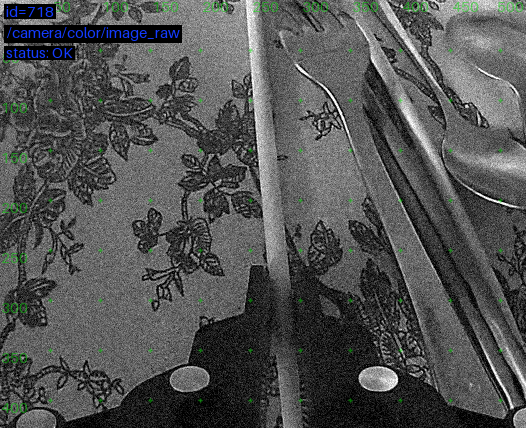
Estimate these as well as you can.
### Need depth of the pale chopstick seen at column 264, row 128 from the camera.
0.149 metres.

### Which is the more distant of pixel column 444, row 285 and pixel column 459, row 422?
Pixel column 444, row 285, I'd say.

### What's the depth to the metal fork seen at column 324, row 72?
The depth is 0.151 metres.

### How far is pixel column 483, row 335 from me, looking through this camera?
Close to 0.120 metres.

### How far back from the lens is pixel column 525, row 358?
0.117 metres or so.

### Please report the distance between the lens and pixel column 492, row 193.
Around 0.137 metres.

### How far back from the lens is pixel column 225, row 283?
I'd estimate 0.134 metres.

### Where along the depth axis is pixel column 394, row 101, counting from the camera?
Looks like 0.154 metres.

